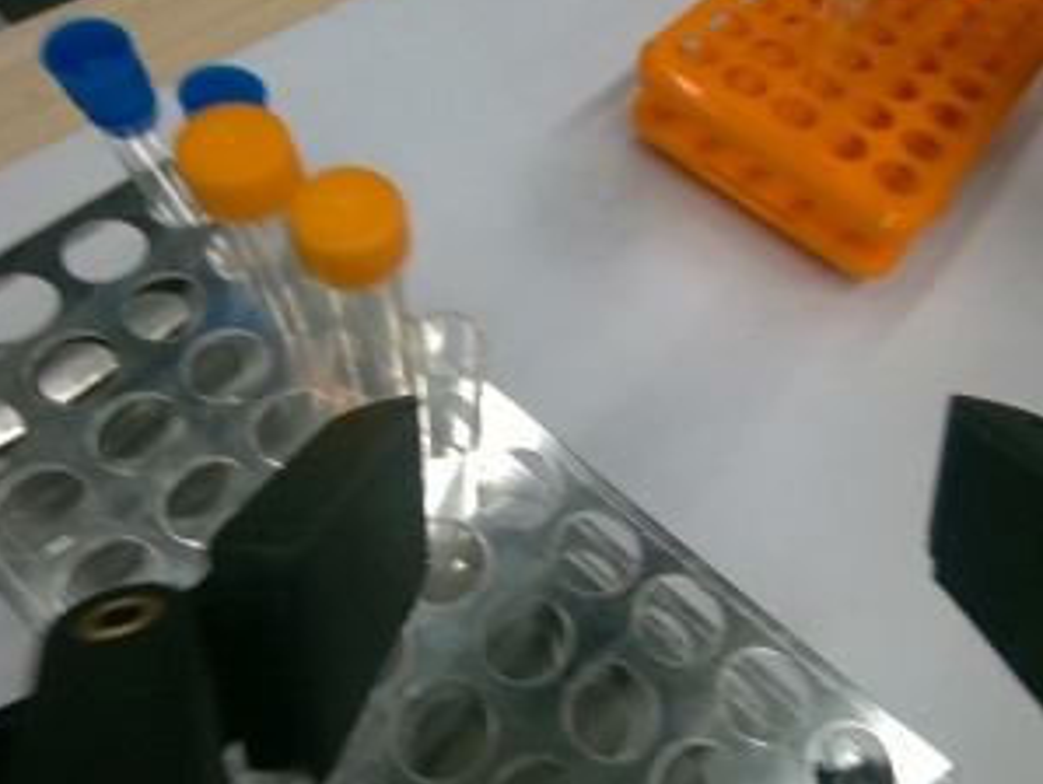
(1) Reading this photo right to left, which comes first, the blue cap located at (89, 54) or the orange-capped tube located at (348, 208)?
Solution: The orange-capped tube
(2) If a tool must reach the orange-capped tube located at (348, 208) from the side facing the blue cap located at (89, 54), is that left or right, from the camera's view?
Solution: Left
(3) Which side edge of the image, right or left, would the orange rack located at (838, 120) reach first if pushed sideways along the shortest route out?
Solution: Right
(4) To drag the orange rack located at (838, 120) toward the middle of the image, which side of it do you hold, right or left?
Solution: Left
